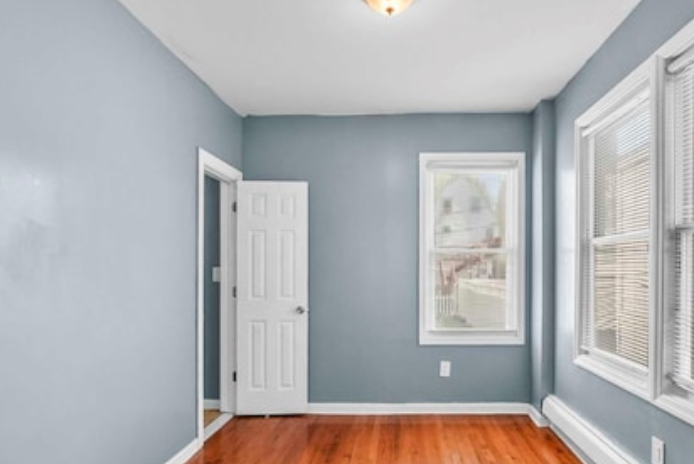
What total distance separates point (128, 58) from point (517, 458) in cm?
340

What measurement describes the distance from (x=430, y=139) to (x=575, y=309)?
1925 millimetres

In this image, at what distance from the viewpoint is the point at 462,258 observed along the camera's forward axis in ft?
14.3

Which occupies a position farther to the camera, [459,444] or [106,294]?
[459,444]

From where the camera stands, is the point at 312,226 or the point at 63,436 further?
the point at 312,226

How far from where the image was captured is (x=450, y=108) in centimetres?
427

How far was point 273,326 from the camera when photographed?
4.27 m

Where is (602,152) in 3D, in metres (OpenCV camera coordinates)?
(1.69, -0.52, 3.16)

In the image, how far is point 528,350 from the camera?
4.16 meters

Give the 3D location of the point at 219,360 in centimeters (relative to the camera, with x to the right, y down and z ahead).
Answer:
(-118, 121, 460)

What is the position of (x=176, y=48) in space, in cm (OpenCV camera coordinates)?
(-106, -114, 325)

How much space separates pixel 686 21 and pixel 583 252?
5.35 feet

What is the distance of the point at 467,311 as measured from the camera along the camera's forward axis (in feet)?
14.2

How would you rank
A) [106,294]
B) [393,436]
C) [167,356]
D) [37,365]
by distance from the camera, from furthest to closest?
[393,436], [167,356], [106,294], [37,365]

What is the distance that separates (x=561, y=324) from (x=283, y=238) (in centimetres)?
241

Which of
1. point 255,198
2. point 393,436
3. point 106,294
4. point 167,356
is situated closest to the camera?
point 106,294

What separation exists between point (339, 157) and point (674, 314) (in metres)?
2.97

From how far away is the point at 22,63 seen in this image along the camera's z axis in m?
2.02

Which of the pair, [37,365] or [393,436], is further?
[393,436]

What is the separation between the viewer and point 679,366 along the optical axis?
212 centimetres

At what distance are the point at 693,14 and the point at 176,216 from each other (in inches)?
118

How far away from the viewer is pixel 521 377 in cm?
417

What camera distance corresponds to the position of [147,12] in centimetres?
280
